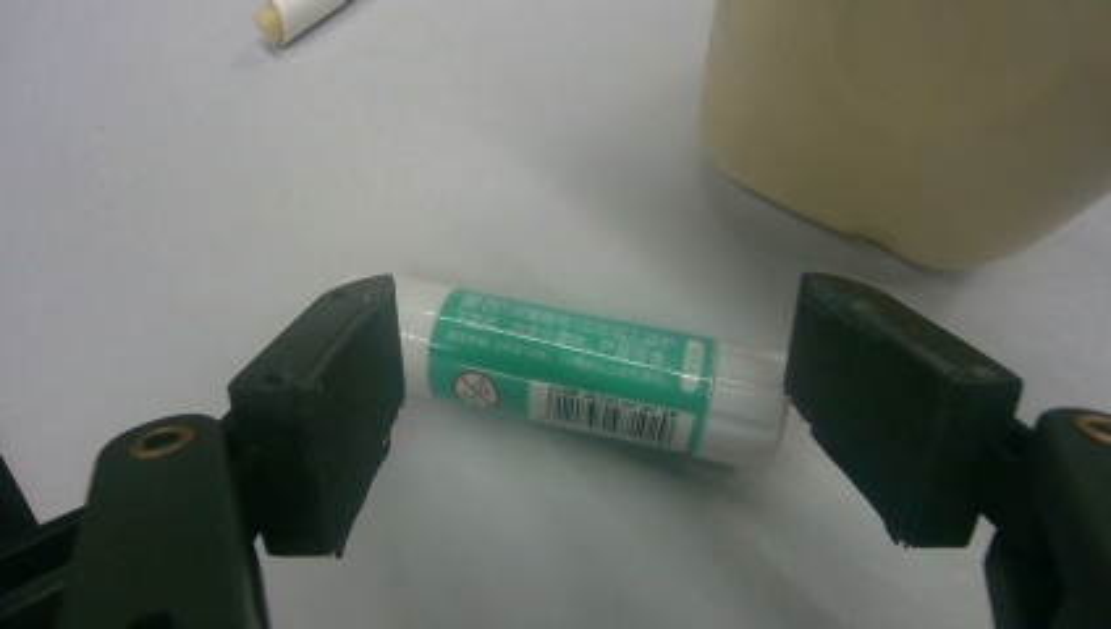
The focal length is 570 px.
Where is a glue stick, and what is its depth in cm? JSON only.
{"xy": [590, 381], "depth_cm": 11.1}
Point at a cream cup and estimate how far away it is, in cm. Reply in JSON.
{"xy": [905, 106], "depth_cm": 9.8}
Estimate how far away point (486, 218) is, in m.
0.15
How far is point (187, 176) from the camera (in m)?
0.17
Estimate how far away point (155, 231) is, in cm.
16.4
